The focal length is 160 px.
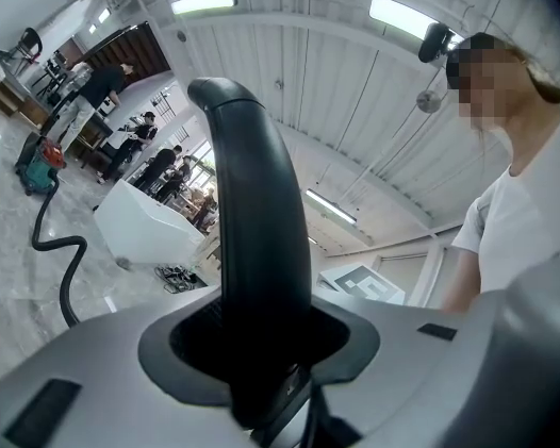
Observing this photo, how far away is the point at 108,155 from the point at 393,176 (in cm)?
546.0

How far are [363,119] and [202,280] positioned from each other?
303.9cm

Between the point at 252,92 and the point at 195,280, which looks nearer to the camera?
the point at 195,280

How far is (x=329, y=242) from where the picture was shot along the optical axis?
5727mm

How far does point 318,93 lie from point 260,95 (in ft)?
3.519

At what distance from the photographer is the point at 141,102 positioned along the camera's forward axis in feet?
6.606

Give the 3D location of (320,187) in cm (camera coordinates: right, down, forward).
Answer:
(94.5, -81.0, 361.1)

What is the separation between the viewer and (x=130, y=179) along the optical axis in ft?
8.985

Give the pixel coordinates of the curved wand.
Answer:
(247,198)

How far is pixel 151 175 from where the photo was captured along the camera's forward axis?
2.528 metres

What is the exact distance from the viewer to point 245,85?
208.7 centimetres

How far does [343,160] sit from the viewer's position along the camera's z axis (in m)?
2.360

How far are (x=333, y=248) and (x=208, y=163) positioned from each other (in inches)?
215.73

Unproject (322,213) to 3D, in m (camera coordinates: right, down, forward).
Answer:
(1.004, -0.244, 3.842)

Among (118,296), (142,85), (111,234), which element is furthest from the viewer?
(142,85)

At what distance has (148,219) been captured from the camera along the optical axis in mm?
1203

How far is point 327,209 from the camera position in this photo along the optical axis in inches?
151.39

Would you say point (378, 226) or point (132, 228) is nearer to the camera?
point (132, 228)
